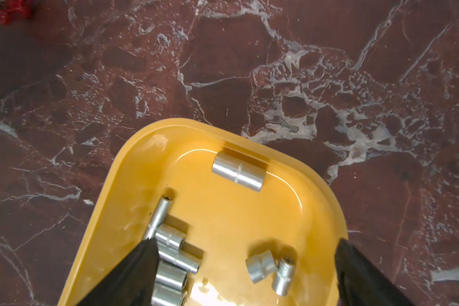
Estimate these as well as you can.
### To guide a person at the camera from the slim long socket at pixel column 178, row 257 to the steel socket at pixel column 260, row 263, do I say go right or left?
Right

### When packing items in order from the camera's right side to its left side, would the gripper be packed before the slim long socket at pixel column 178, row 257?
Yes

